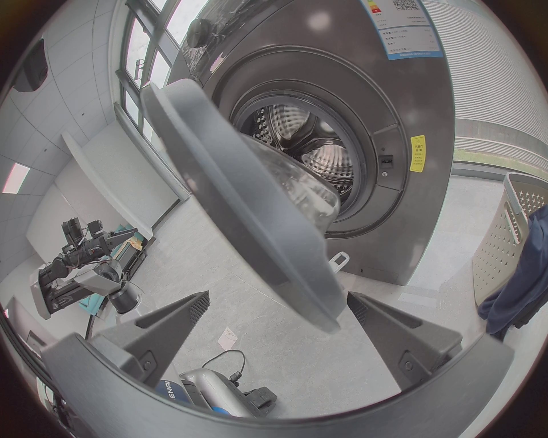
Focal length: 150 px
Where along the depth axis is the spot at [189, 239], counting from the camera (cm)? 152.1
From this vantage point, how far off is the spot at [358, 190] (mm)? 246
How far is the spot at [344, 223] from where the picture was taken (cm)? 33.4
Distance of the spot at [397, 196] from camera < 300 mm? yes
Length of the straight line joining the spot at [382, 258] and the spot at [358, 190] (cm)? 23.0
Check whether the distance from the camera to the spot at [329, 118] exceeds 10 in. no
